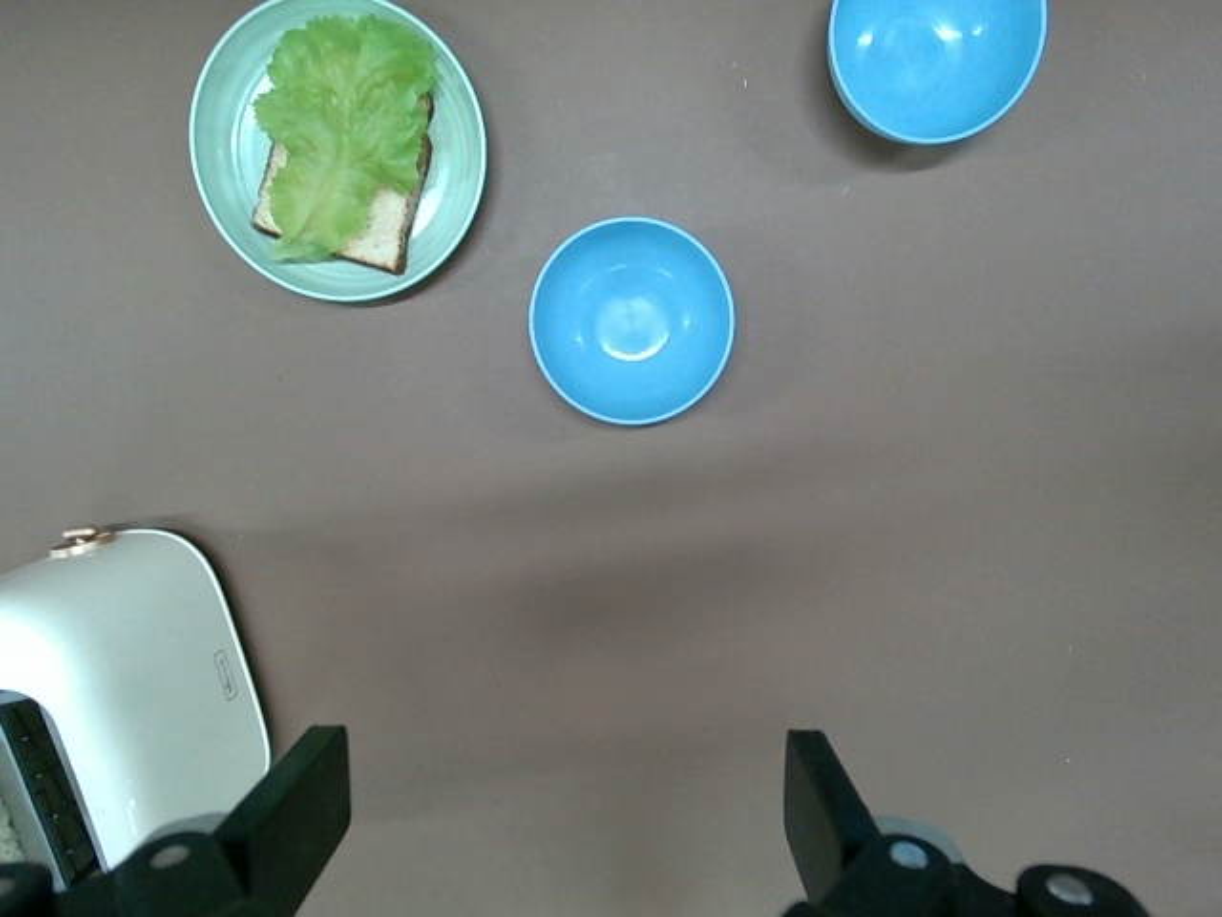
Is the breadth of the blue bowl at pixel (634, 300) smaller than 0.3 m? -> Yes
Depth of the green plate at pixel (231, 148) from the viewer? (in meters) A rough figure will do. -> 0.51
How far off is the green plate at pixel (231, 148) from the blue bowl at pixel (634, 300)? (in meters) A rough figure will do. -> 0.30
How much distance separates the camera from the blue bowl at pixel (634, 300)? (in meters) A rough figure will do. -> 0.52
